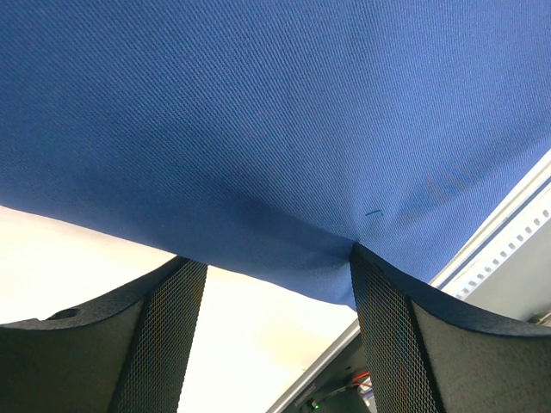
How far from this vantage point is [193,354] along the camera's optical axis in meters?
0.236

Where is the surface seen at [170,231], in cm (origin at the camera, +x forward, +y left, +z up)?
(11.6, 3.8, -0.8)

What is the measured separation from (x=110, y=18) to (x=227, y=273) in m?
0.148

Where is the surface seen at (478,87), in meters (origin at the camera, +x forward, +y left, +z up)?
(0.117, -0.069, 0.043)

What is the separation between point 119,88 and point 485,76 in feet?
0.385

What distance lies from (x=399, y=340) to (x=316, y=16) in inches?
3.61

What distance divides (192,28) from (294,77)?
3.0cm

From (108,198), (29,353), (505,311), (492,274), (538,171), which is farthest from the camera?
(505,311)

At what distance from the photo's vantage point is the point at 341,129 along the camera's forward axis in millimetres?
110

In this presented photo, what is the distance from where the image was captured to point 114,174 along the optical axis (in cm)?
10.2

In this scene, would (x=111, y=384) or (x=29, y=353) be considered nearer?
(x=29, y=353)

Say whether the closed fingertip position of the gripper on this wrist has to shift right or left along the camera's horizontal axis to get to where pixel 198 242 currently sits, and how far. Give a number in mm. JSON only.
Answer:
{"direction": "left", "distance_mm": 29}

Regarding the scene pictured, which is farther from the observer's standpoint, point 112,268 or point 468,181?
point 112,268

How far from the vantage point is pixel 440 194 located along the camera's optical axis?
0.455ft

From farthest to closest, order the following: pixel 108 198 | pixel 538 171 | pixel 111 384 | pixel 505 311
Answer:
1. pixel 505 311
2. pixel 538 171
3. pixel 108 198
4. pixel 111 384

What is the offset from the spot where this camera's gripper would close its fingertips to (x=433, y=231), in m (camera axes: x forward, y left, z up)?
(0.002, -0.070, 0.010)

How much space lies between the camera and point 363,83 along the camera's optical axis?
103 millimetres

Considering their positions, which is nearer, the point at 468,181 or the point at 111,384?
the point at 111,384

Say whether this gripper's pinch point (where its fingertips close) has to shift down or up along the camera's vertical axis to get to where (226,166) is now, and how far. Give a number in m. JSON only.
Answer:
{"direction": "up", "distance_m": 0.034}

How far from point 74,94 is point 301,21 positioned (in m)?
0.063

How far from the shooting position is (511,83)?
119mm

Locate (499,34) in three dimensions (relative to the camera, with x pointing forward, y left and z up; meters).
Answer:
(0.108, -0.071, 0.057)

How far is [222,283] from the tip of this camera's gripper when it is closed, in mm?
71

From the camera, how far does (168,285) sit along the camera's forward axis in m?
0.104

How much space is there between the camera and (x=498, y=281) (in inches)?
15.28

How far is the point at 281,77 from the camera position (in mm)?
95

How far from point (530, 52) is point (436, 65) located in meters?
0.039
